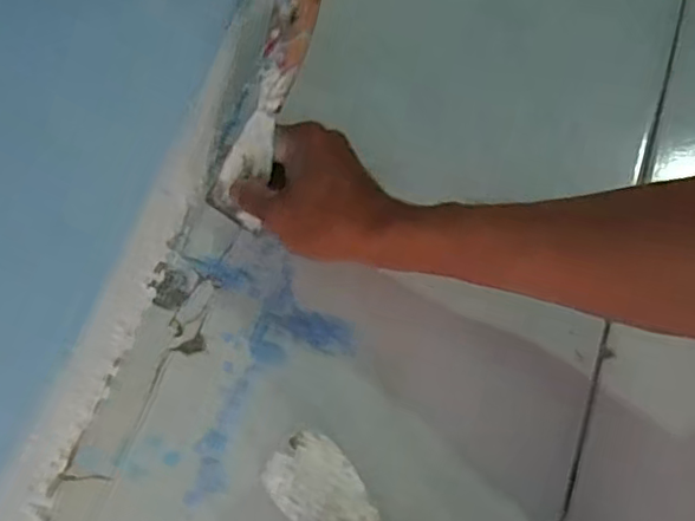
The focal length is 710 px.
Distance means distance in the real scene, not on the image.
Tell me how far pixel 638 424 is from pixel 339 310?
0.661ft

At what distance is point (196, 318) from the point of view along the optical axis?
1.554ft

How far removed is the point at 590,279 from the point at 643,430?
13.6cm

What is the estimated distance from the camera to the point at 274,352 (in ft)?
1.522

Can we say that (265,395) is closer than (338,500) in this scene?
No

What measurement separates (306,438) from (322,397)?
5.2cm

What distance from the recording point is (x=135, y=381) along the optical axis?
45.6 cm

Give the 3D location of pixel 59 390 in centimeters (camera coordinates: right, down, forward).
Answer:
(-18.2, 8.2, 44.7)

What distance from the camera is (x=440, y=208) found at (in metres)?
0.412

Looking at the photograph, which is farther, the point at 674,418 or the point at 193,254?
the point at 193,254

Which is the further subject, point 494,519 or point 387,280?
point 387,280

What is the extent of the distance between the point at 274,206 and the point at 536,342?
7.57 inches

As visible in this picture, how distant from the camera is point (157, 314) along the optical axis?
473 mm

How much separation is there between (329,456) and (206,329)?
0.128 metres

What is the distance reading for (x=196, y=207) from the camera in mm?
503

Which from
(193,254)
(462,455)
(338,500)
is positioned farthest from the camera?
(193,254)

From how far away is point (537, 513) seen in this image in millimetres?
424

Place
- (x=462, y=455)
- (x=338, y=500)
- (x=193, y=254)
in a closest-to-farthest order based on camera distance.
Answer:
(x=338, y=500)
(x=462, y=455)
(x=193, y=254)

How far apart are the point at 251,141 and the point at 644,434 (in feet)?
1.021

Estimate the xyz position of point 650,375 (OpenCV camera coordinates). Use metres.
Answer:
(0.195, 0.074, 0.456)

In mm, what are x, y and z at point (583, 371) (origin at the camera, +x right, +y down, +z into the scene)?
(153, 72, 461)

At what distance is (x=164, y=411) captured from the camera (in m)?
0.450

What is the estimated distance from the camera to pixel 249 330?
0.471 meters
